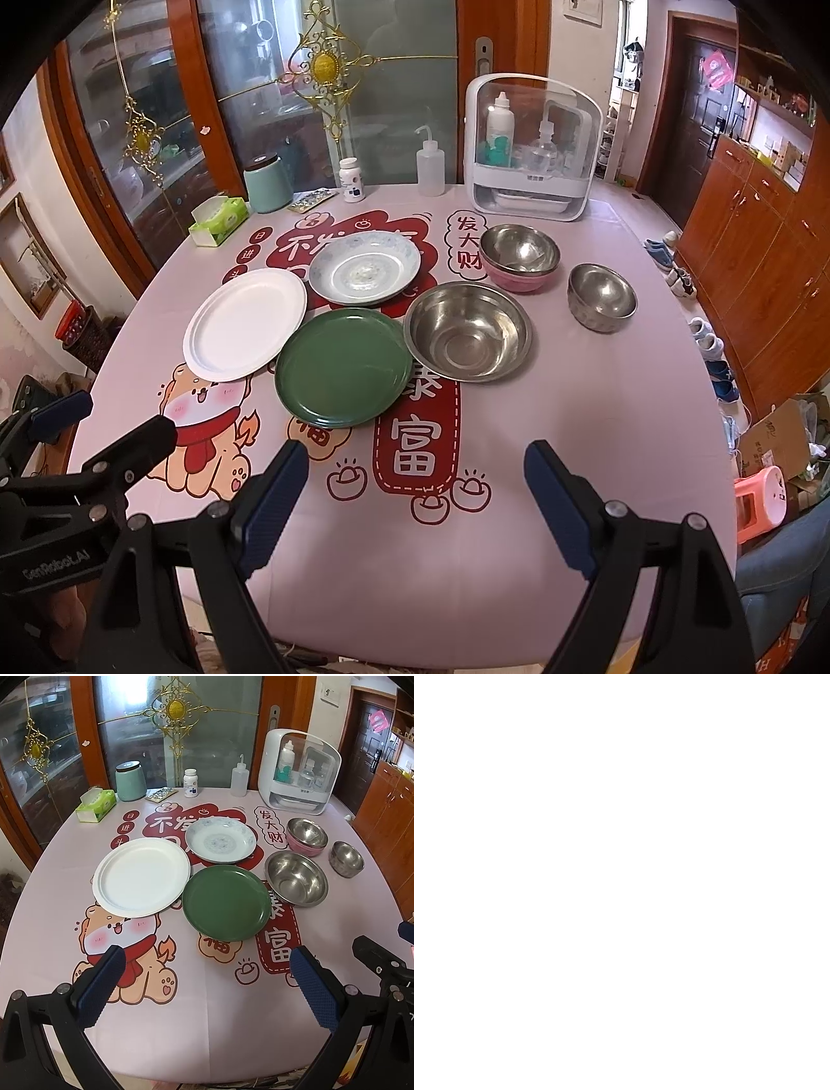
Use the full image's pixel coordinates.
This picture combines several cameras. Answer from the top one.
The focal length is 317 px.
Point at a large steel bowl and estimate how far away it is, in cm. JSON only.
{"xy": [468, 332], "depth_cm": 42.4}
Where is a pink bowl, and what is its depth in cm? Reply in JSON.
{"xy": [521, 282], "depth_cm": 41.8}
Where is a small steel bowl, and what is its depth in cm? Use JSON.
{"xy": [602, 296], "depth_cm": 41.3}
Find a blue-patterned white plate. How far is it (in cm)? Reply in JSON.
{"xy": [365, 268], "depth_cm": 50.4}
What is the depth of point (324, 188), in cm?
70.8
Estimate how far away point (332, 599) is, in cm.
24.5
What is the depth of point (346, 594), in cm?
24.9
